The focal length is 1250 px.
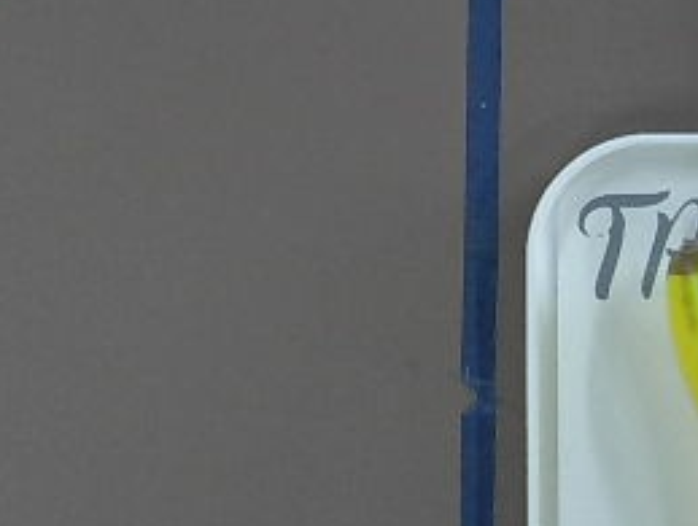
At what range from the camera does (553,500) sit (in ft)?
1.21

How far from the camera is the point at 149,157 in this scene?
0.35 meters

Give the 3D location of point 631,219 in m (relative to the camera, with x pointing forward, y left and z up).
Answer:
(0.363, -0.082, 0.013)

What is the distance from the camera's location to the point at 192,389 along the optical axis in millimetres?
363

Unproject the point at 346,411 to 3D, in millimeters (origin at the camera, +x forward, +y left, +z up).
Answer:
(367, 1, -42)

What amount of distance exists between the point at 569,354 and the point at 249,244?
9.8 centimetres

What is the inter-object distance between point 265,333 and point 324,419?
30 millimetres

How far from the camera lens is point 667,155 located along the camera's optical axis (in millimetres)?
359

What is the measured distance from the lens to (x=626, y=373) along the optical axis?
369 mm

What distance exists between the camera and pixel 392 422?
36.8 cm

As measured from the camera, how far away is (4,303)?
0.36 m

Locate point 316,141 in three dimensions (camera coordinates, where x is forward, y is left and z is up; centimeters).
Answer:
(35.7, 0.9, 3.5)

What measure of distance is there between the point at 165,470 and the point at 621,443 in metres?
0.13

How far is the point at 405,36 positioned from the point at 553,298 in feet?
0.28

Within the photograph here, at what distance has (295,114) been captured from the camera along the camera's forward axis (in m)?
0.36

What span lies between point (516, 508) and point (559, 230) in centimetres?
8.2

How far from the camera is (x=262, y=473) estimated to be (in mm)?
367
